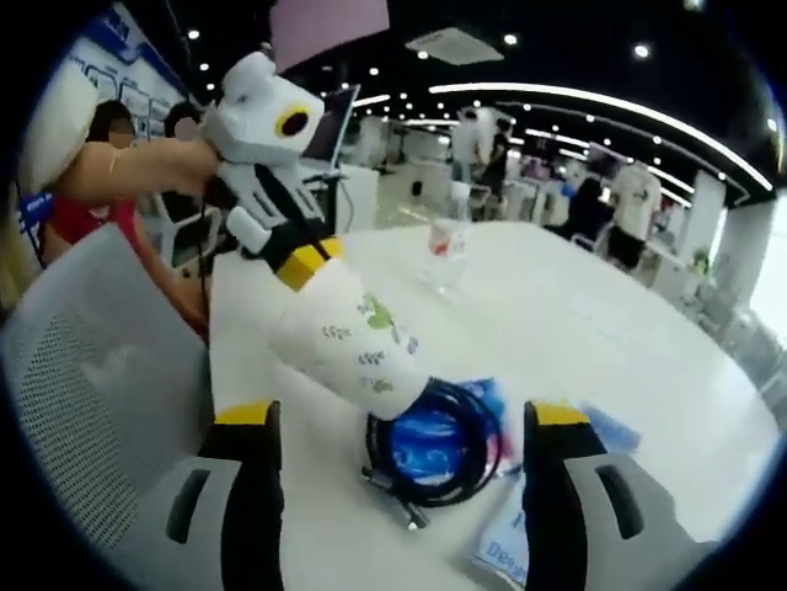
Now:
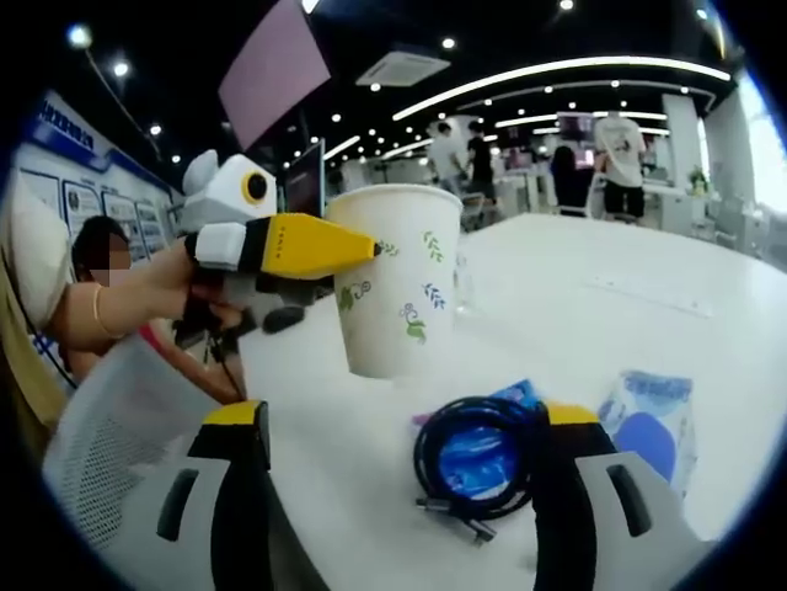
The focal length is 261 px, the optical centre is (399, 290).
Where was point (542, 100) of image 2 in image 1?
[580, 125]
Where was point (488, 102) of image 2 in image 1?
[527, 107]
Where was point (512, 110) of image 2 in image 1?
[547, 123]
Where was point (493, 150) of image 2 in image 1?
[514, 153]
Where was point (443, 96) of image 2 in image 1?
[485, 86]
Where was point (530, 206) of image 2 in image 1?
[532, 217]
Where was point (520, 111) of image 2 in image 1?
[554, 127]
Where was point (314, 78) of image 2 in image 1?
[369, 24]
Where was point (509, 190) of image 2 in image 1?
[517, 195]
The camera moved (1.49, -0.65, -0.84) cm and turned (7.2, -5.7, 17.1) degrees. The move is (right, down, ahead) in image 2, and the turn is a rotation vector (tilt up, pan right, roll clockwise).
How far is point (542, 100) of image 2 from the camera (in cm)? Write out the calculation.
Match in image 1: (580, 125)
Lens distortion: too large to triangulate
Depth ≈ 347.5 cm
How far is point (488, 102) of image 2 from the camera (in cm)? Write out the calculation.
Match in image 1: (527, 107)
Lens distortion: too large to triangulate
Depth ≈ 386.8 cm
